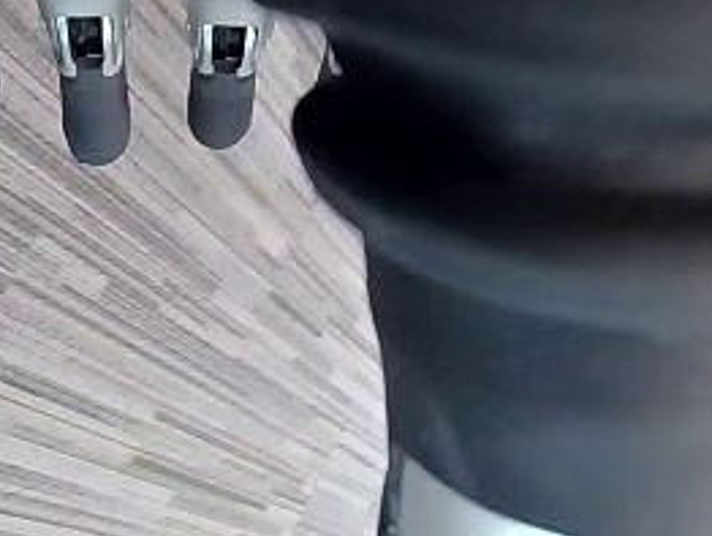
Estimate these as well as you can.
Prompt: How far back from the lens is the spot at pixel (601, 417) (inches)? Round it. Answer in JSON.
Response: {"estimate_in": 3}

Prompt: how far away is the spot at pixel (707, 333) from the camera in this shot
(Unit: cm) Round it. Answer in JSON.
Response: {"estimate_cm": 7}

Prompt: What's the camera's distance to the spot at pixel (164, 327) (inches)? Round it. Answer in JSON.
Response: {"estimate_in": 39}

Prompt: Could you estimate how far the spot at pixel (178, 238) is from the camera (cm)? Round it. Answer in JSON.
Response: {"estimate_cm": 96}

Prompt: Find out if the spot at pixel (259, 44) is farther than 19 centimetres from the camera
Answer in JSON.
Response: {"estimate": false}

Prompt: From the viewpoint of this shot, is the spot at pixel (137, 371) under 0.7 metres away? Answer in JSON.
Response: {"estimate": false}

